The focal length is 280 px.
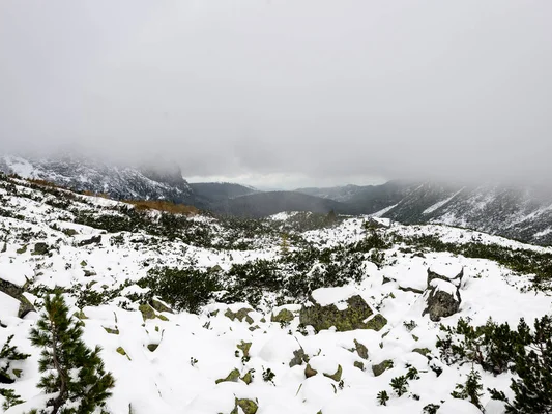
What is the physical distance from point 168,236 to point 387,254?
128 feet

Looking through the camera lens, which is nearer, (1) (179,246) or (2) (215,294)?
(2) (215,294)

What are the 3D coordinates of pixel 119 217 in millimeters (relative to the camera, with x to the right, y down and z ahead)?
(-33271, 2405, 61231)

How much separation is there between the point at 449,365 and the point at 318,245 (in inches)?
2052

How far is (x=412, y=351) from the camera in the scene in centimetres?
994

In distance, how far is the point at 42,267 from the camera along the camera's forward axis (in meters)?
23.1

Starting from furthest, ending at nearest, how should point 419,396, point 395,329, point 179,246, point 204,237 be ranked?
point 204,237, point 179,246, point 395,329, point 419,396

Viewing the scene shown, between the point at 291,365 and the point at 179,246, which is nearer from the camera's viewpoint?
the point at 291,365

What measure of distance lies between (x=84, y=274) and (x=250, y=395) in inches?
883

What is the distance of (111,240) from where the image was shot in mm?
39277

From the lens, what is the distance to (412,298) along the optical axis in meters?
16.8

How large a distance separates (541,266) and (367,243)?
1933cm

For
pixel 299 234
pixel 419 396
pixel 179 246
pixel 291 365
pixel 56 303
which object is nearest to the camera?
pixel 56 303

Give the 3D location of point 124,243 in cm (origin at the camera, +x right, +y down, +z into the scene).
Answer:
(-2062, 510, 3921)

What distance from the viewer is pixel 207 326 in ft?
42.7

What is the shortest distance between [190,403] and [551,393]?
7.48 meters

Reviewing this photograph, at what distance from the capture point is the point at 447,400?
268 inches

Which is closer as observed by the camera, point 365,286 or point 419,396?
point 419,396

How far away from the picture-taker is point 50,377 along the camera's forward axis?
4114mm

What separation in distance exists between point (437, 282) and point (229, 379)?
459 inches

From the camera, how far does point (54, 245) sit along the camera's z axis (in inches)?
1181

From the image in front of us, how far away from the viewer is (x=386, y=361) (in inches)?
375

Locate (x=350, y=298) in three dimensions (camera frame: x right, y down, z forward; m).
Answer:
(4.00, 4.89, 14.54)
